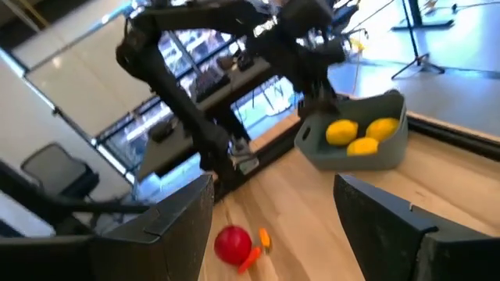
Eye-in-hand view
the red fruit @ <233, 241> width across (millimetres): 65
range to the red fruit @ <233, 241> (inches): 18
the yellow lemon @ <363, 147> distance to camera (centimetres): 45
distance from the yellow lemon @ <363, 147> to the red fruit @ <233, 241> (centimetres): 29
